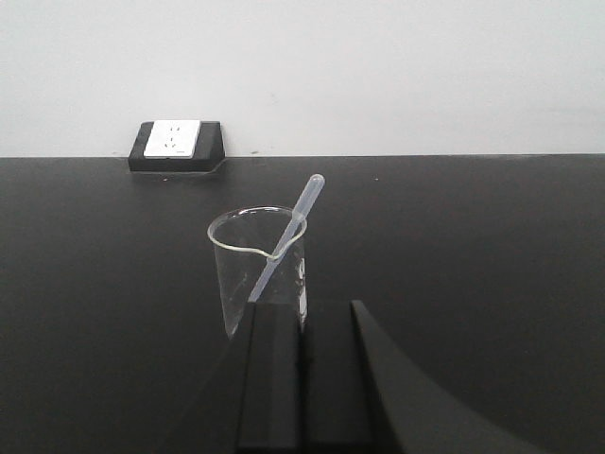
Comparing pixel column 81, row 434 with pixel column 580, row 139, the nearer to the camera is pixel column 81, row 434.
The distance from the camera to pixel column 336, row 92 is 795 mm.
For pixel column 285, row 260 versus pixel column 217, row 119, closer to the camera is pixel column 285, row 260.
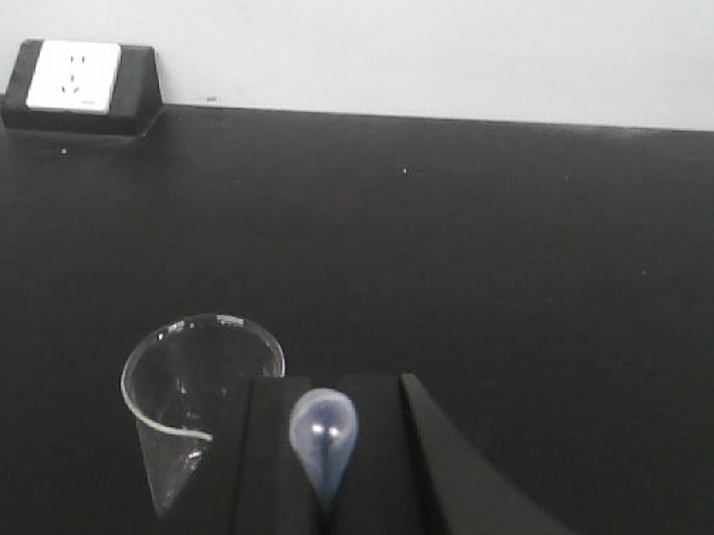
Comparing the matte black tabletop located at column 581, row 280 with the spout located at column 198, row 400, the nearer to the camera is the spout.
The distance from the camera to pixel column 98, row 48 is 731 mm.
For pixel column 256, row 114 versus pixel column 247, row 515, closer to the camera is pixel column 247, row 515.
